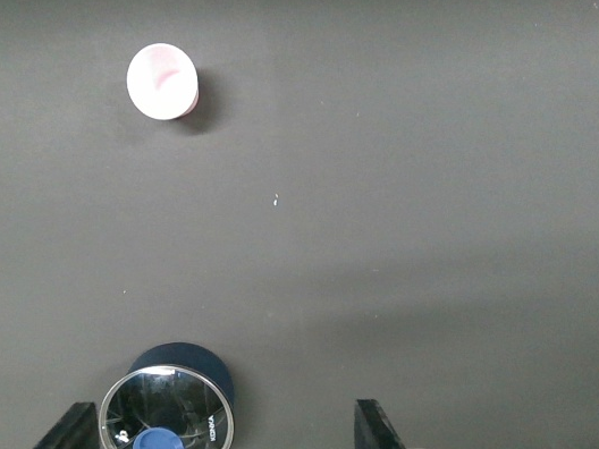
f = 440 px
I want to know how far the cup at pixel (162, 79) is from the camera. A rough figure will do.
0.50 m
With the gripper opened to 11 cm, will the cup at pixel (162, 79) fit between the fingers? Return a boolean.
true
